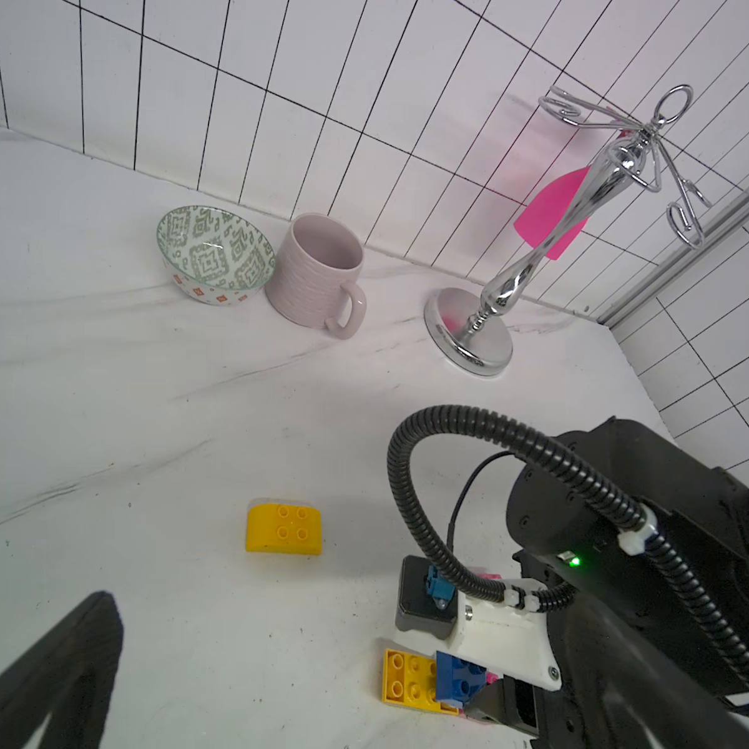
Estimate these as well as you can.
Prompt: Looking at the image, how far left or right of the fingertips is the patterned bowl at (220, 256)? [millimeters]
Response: 138 millimeters to the left, roughly.

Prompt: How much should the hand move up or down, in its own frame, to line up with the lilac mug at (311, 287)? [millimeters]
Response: The gripper should go 36 millimeters down.

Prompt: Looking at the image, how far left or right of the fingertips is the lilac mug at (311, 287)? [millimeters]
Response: 37 millimeters to the left, roughly.

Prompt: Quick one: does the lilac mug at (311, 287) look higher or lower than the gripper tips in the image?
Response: In the image, the lilac mug at (311, 287) appears higher than the gripper tips.

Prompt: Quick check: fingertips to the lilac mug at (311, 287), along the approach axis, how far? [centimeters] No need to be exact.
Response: About 38 centimeters.

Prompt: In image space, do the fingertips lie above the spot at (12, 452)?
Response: No.

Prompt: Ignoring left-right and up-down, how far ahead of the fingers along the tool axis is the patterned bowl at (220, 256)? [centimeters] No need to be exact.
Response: Estimated 40 centimeters.

